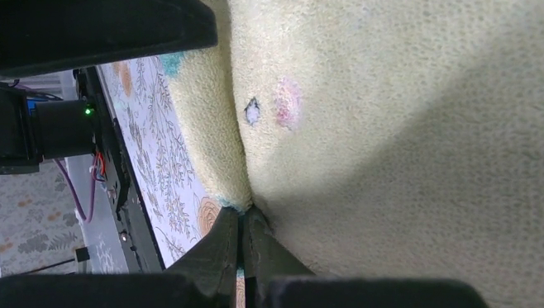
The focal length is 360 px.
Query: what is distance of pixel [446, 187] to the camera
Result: roughly 0.075 m
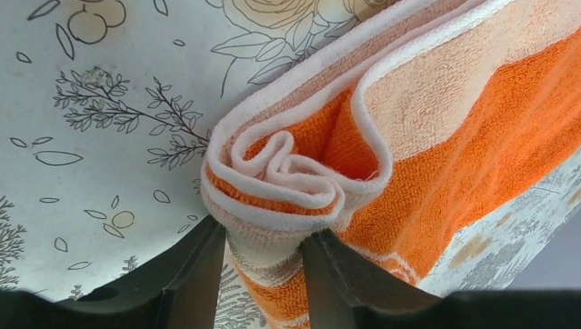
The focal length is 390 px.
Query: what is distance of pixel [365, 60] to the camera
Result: roughly 0.134 m
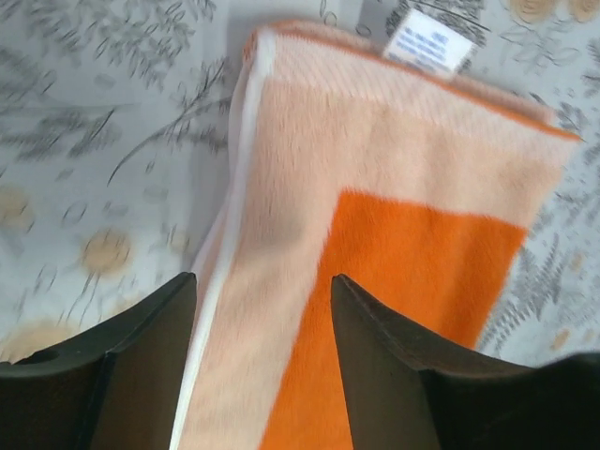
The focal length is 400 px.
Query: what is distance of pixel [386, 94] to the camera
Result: roughly 0.167 m
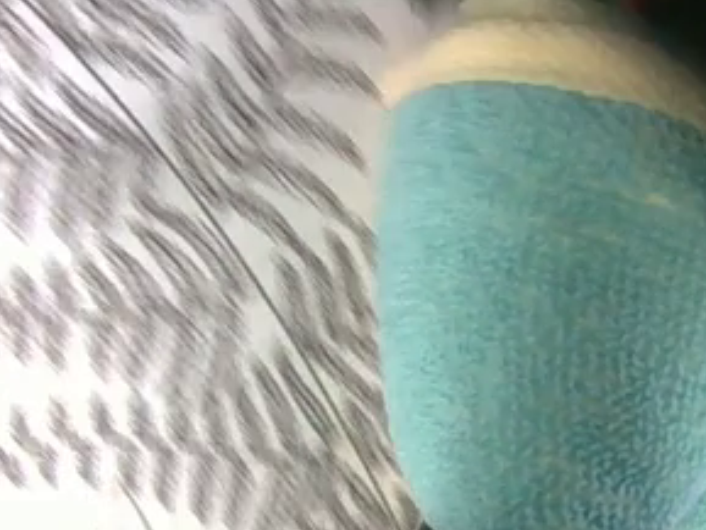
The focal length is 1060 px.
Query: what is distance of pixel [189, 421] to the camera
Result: roughly 0.157 m
